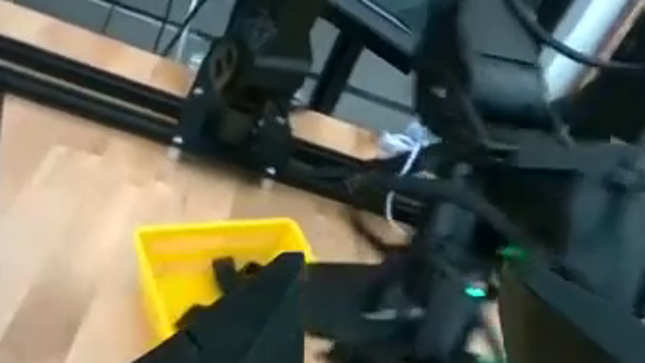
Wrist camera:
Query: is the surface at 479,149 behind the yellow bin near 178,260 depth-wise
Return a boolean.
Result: False
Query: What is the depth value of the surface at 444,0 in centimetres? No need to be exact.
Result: It's 35cm away.
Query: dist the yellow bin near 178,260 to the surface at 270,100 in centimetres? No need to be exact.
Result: Around 22cm, point to point.
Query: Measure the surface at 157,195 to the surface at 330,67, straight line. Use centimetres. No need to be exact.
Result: That's roughly 55cm.
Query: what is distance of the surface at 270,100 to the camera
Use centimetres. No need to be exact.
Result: It's 67cm away.
